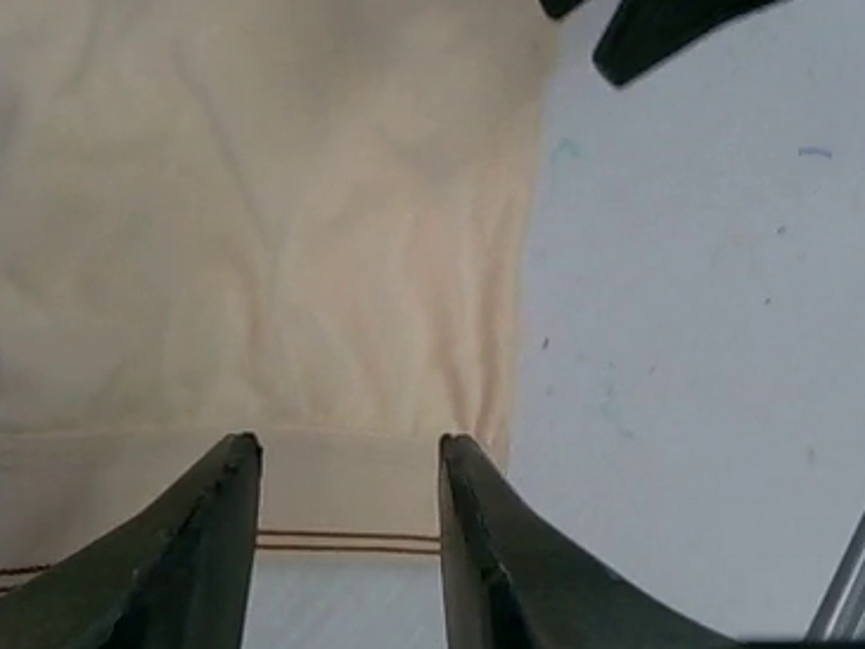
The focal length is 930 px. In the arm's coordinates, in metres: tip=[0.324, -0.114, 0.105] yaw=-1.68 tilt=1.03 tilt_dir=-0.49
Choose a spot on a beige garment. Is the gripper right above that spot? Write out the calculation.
Beige garment: at (242, 145)
Spot straight below the gripper: (160, 418)
Gap right in the image ≈ 0.020 m
Gap up in the image ≈ 0.072 m
Image right, in the arm's axes = (cos(yaw), sin(yaw)) = (cos(-1.68), sin(-1.68)) = (-0.109, -0.994)
Image up, in the arm's axes = (-sin(yaw), cos(yaw)) = (0.994, -0.109)
Move = gap right * image right + gap up * image up = 0.020 * (-0.109, -0.994) + 0.072 * (0.994, -0.109) = (0.069, -0.028) m
Target = tip + move = (0.324, -0.114) + (0.069, -0.028) = (0.393, -0.142) m
Distance to move = sqrt(0.069^2 + (-0.028)^2) = 0.074 m
Lined up (within 0.02 m)? 0.074 >= 0.02, so no
